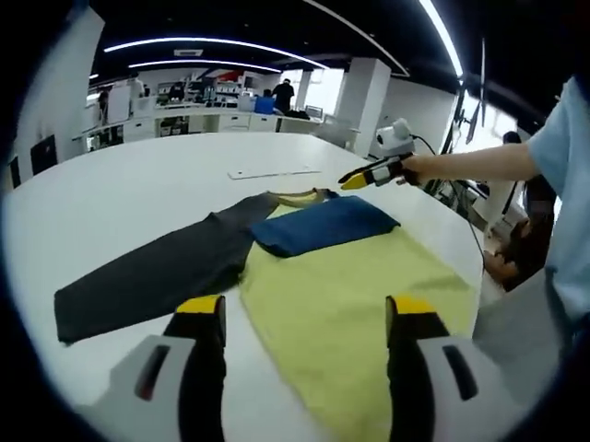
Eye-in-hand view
Along the camera's optical axis, how much farther is the spot at [407, 192] than the spot at [172, 205]? Reply in plain English.
The camera's distance to the spot at [407, 192] is greater than its distance to the spot at [172, 205] by 34.0cm.
I'd like to know which is nearer the camera: the spot at [416, 257] or the spot at [197, 274]. Reply in plain English.
Measured from the camera, the closer of the spot at [416, 257] and the spot at [197, 274] is the spot at [197, 274].
Looking at this photo, what's the depth of the spot at [372, 145]? Reply in plain English.
Along the camera's viewing axis, the spot at [372, 145] is 456.5cm out.
camera distance: the spot at [231, 243] less than the spot at [264, 302]?
no
Next, the distance between the spot at [416, 257] and the spot at [172, 205]. Reply in plain English.
The distance of the spot at [416, 257] from the spot at [172, 205] is about 47.5cm.
Estimate the true distance between the spot at [264, 302] and the spot at [231, 243]. Reply in plain English.
The distance separating the spot at [264, 302] and the spot at [231, 243] is roughly 10.6cm.
